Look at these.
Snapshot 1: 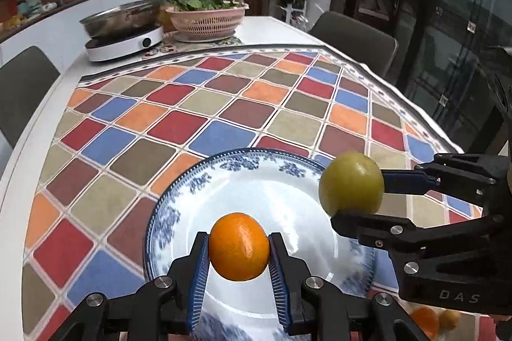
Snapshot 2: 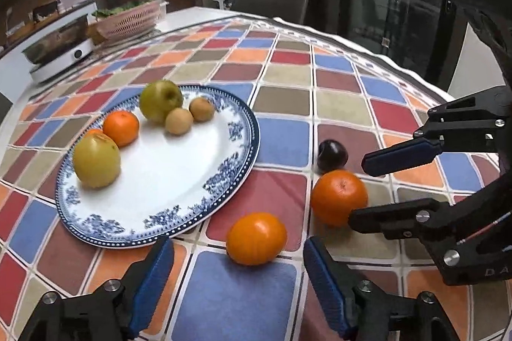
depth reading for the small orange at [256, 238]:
13.1 centimetres
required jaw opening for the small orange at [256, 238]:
3.7 centimetres
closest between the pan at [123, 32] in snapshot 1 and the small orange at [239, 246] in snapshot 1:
the small orange
